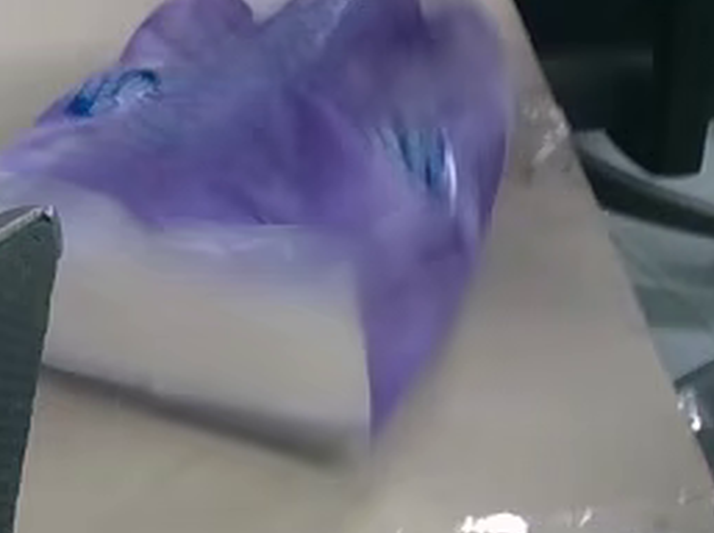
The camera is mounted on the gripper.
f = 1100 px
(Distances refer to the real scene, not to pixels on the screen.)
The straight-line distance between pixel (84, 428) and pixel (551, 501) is 8.7 cm.
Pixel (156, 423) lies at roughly 20.8 cm from the camera.
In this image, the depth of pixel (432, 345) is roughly 21.6 cm.
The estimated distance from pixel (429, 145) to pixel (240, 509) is 8.0 cm.
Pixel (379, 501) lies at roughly 20.1 cm from the camera.
